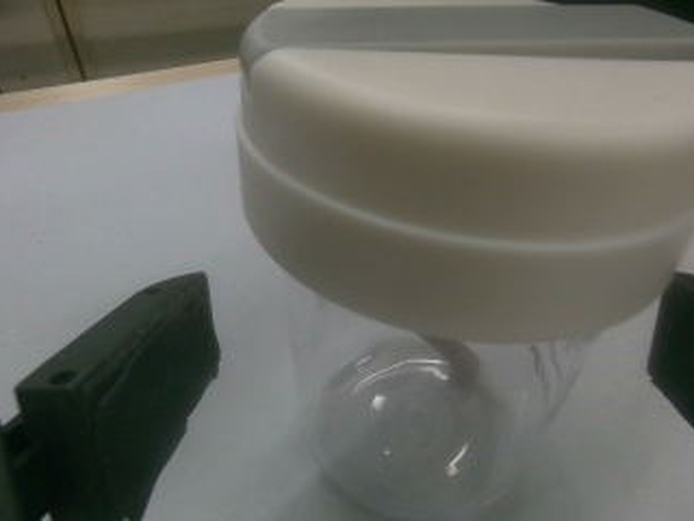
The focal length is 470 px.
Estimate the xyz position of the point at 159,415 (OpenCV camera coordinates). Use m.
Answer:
(-0.029, 0.024, 0.075)

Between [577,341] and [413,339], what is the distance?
66mm

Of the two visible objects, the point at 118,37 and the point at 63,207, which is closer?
the point at 63,207

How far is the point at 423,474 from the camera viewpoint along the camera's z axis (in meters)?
0.139

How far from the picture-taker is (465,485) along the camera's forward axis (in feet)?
0.447

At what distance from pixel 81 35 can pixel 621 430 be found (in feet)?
4.973

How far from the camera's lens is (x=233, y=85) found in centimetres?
37.2

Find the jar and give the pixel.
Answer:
(467, 218)

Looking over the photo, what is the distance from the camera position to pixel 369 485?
0.137 metres

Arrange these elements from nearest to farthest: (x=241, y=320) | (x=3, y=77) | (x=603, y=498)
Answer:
1. (x=603, y=498)
2. (x=241, y=320)
3. (x=3, y=77)

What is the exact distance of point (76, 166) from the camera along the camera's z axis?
271 millimetres

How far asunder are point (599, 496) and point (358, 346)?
9.1 centimetres

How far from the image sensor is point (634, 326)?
184 millimetres

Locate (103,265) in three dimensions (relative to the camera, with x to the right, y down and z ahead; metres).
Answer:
(-0.103, 0.002, 0.208)

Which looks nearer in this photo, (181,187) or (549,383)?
(549,383)

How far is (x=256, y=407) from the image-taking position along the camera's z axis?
15.7 cm

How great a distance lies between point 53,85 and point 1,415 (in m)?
1.414

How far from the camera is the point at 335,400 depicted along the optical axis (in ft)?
0.520
